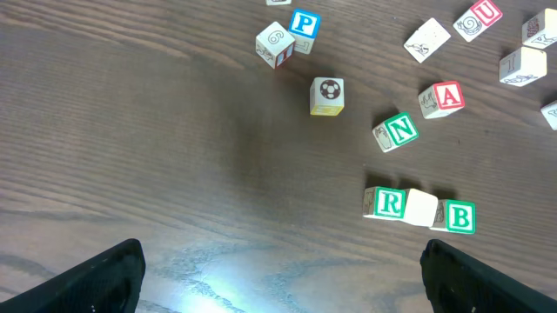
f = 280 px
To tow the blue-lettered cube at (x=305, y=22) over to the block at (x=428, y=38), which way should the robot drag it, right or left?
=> right
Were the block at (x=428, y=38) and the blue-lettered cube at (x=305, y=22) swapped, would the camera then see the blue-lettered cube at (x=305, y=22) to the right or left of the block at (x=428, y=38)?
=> right
